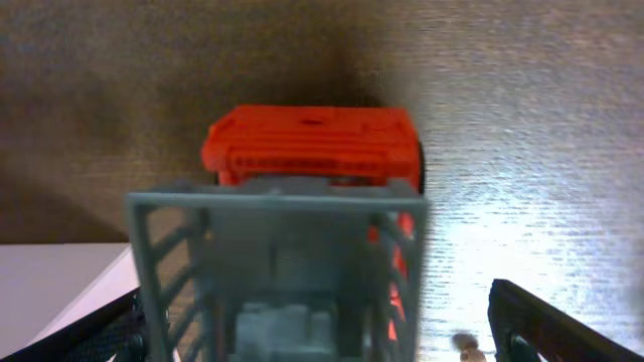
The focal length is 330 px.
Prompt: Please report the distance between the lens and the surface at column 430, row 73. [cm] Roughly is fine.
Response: 11 cm.

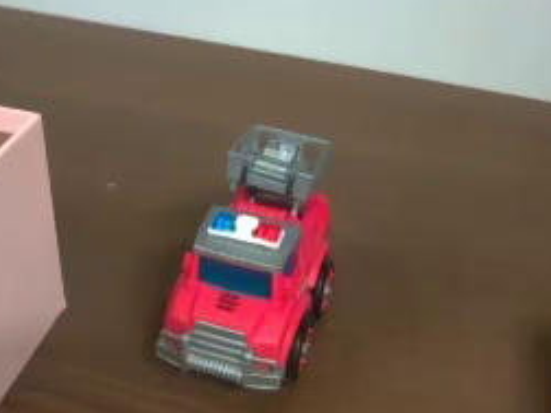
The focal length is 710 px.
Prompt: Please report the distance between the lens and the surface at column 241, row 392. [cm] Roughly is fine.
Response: 31 cm.

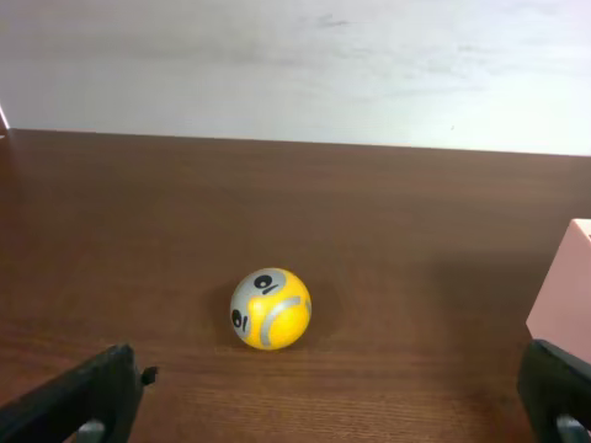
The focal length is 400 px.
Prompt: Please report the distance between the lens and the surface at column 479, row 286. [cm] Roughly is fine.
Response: 35 cm.

